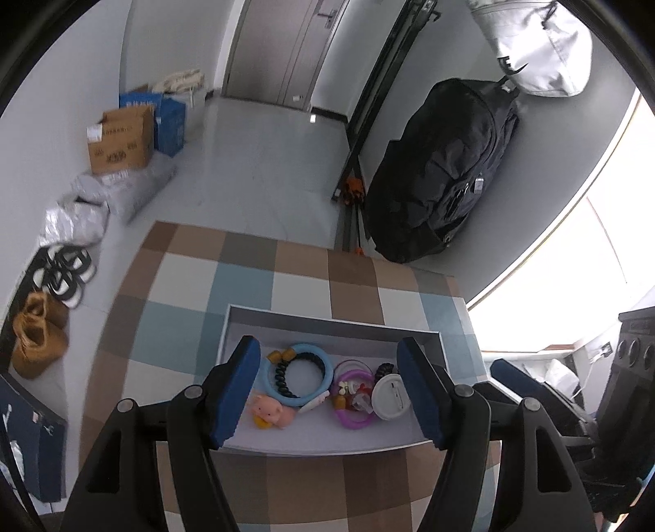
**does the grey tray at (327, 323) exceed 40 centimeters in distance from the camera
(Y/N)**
N

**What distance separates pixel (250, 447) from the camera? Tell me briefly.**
Roughly 15.9 centimeters.

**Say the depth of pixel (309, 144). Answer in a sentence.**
Pixel (309, 144) sits about 151.1 centimeters away.

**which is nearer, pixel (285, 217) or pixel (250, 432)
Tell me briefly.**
Pixel (250, 432), I think.

